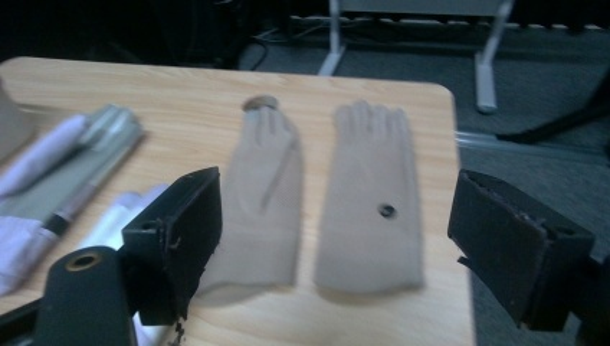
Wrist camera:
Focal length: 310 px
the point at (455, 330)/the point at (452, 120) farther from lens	the point at (452, 120)
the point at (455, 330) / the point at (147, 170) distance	34 centimeters
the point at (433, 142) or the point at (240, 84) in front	the point at (433, 142)
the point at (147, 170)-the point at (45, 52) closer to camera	the point at (147, 170)
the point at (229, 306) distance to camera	25 centimeters
